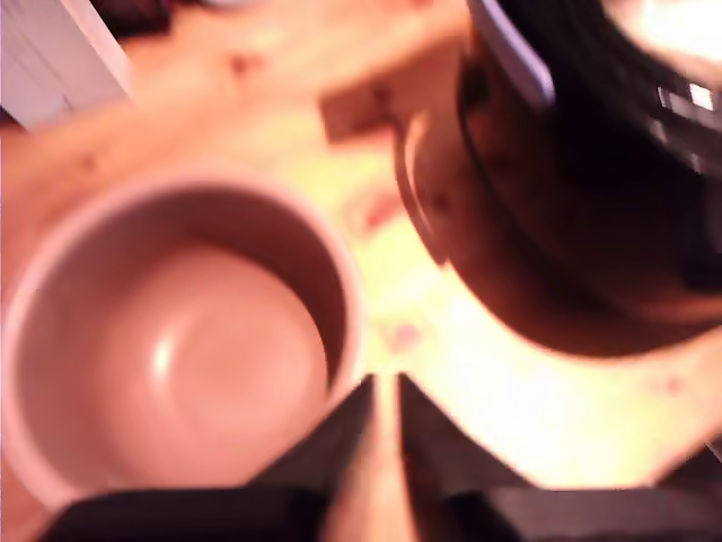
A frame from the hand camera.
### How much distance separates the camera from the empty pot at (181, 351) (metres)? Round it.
0.34

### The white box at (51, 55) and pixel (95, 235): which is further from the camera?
white box at (51, 55)

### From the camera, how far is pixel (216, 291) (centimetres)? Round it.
35

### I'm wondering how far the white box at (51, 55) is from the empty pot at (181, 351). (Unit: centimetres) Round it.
24

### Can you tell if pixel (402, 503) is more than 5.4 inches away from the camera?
Yes.

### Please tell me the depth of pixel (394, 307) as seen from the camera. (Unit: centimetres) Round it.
35

